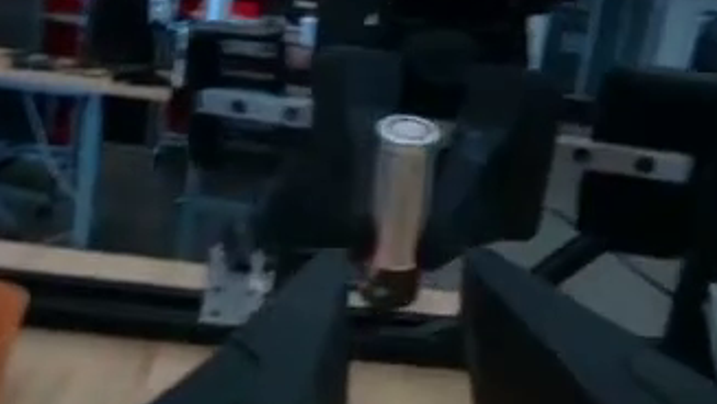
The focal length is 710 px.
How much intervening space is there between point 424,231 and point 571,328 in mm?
99

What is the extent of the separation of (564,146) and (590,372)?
0.180 metres

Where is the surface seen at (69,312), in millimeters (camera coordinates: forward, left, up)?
(582, 238, -91)

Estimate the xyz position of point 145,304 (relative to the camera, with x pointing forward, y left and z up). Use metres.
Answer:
(0.614, 0.184, -0.087)

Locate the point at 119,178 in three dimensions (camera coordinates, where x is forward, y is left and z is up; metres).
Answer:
(3.651, 1.243, 0.122)

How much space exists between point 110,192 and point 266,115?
11.181 ft

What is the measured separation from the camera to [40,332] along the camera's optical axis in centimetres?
56.8

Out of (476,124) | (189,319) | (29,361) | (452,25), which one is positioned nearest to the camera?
(476,124)

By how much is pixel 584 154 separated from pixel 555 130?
1.04 inches

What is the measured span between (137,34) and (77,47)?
290 mm

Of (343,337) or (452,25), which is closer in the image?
(343,337)

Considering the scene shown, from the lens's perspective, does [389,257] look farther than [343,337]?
Yes

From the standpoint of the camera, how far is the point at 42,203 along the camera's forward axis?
10.660 feet

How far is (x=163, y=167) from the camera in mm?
3781

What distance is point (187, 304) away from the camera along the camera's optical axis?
629 millimetres

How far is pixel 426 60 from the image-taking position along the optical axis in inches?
9.56

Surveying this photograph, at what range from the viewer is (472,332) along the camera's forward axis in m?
0.098

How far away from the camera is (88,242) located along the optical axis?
284.1 centimetres

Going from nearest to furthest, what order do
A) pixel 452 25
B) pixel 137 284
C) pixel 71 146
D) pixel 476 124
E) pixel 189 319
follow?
1. pixel 476 124
2. pixel 452 25
3. pixel 189 319
4. pixel 137 284
5. pixel 71 146

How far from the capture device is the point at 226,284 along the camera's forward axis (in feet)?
2.193

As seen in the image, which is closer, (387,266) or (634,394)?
(634,394)

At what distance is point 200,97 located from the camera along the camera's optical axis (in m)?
0.256

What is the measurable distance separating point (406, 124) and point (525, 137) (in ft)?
0.220
